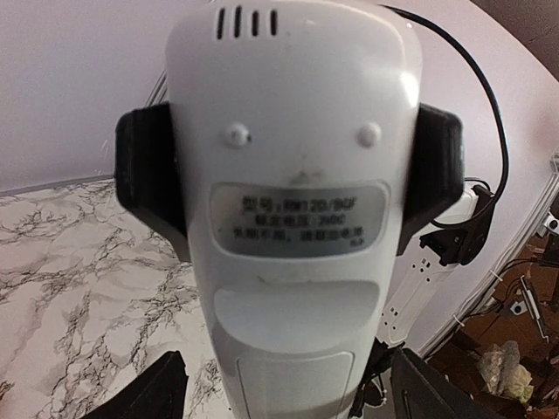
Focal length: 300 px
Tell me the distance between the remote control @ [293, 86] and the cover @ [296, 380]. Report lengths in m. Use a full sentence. The straight-line distance between the remote control @ [293, 86] and the cover @ [296, 380] is 0.064 m.
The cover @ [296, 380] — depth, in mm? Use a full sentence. The distance from the camera to the cover @ [296, 380] is 65 mm.
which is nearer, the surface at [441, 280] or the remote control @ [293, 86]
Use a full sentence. Of the surface at [441, 280] and the remote control @ [293, 86], the camera is closer to the remote control @ [293, 86].
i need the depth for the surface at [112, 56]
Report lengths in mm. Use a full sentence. In this image, the depth of the surface at [112, 56] is roughly 492 mm.
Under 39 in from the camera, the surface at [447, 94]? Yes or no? Yes
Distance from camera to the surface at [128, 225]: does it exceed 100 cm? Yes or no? No
